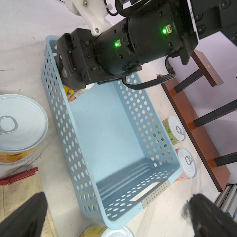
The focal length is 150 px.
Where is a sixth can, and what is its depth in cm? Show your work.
Position in the image: (187, 163)
Edges: (186, 179), (187, 149)
Size in pixels = √((187 - 186)² + (179 - 149)²) = 30 px
Actual size ≈ 7.8 cm
Depth = focal length · actual size / size in pixels = 150 · 7.8 / 30 = 39.0 cm
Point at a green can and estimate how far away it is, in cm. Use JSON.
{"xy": [173, 130], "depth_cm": 41.8}
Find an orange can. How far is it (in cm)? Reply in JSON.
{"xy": [11, 123], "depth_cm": 18.7}
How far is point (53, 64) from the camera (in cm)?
23.1
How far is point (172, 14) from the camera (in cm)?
13.8
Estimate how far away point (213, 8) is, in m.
0.123
